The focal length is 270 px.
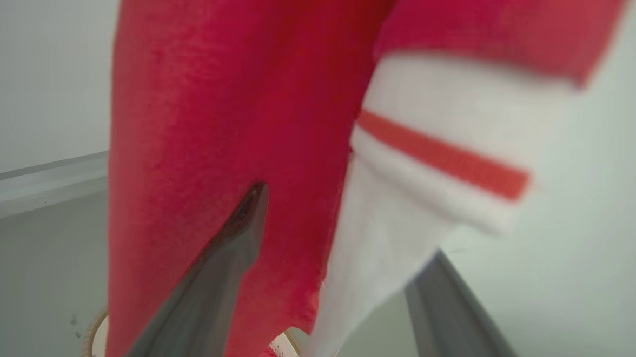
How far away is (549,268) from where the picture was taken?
20.54 inches

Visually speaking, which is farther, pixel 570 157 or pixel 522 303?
pixel 522 303

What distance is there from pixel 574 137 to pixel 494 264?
29.7 centimetres

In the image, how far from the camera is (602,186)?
0.450 metres

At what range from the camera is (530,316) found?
557mm

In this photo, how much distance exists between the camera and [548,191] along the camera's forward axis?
50.3 cm

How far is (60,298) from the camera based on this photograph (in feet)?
1.568

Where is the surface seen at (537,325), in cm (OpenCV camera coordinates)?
(47.4, 31.7, 55.1)

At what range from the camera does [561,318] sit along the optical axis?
51.7 centimetres

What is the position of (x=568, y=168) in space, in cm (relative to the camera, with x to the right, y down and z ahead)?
(44.4, -1.7, 47.9)

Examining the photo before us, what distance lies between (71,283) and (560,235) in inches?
38.03

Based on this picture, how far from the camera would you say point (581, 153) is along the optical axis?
1.519ft

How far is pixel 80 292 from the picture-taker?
50.3cm

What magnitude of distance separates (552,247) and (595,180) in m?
0.144

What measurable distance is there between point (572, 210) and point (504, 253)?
0.149m

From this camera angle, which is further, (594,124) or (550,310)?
(550,310)
